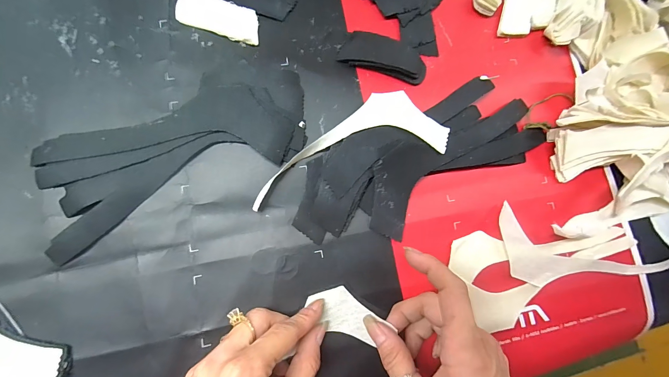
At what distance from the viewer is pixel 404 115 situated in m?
0.246

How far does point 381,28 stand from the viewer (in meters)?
0.268

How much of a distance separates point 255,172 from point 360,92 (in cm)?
11.5

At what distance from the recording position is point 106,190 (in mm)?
218

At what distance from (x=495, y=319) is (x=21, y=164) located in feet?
1.283

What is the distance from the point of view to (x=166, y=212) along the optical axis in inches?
8.95

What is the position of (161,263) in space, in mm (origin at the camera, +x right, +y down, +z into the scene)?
(-132, 57, 221)

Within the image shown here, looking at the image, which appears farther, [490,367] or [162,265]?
[162,265]

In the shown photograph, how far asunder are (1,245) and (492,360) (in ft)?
1.124

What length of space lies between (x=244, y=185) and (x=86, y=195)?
11.4 centimetres

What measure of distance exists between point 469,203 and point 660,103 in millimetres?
184

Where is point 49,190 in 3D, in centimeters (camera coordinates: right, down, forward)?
(-21.2, 0.1, 21.6)

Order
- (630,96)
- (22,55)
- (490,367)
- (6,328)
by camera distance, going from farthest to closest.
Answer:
(630,96)
(22,55)
(6,328)
(490,367)

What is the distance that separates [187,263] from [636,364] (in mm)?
1603

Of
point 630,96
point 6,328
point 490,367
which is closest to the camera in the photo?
point 490,367

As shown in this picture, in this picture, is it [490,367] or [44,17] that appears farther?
[44,17]

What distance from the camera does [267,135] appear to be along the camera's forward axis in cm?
23.3

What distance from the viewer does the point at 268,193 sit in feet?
0.779

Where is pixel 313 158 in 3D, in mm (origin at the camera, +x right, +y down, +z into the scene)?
(-18, -25, 244)

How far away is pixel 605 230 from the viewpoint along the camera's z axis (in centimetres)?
26.7

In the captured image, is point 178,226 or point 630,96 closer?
point 178,226

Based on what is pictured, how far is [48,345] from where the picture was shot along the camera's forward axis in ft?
0.677

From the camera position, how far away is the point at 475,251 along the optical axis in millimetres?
250
